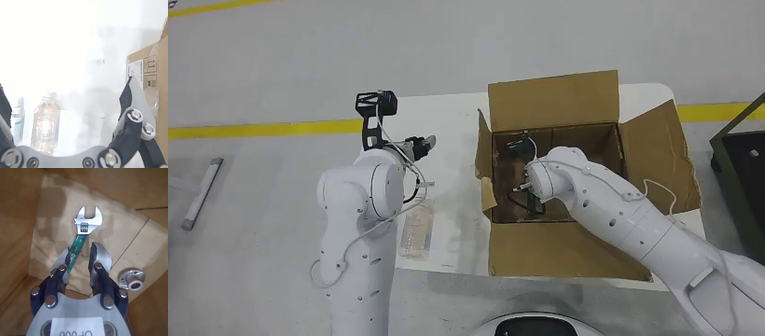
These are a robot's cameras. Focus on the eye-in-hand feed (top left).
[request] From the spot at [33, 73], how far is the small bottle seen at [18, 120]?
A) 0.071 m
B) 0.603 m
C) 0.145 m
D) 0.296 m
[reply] C
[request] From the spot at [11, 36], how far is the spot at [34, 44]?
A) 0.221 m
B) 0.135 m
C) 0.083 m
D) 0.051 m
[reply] C
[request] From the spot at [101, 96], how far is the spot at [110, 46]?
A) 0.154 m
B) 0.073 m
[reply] A
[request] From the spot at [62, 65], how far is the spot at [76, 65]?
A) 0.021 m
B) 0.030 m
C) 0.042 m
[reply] C
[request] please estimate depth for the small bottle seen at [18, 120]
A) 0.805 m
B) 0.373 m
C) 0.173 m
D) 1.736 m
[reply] B
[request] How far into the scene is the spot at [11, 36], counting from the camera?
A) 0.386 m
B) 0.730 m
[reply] A
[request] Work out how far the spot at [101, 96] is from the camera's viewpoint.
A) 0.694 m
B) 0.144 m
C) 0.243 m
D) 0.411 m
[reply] D
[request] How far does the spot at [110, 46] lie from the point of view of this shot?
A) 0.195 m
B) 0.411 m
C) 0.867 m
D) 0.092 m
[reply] B
